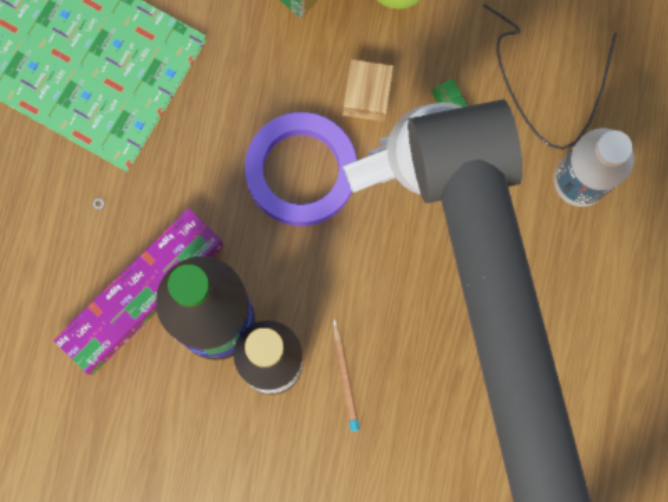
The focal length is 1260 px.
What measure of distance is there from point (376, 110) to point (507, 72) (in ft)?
0.49

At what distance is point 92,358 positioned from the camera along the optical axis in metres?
1.19

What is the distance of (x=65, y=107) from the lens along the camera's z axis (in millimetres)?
1251

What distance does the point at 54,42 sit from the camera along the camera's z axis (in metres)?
1.26

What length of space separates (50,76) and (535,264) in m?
0.52

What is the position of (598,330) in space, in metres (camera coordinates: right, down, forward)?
(0.262, 0.079, 1.242)

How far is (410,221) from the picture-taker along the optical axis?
1254mm

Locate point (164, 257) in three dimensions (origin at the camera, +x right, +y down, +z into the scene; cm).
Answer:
(-16.3, 0.6, 120.5)

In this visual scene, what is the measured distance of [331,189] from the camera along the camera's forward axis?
125.7 centimetres

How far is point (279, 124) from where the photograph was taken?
1241mm

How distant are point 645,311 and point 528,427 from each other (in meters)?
0.52

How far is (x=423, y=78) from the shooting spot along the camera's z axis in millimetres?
1276

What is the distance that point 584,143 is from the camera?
3.804ft

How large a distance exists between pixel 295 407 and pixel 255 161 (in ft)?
0.80
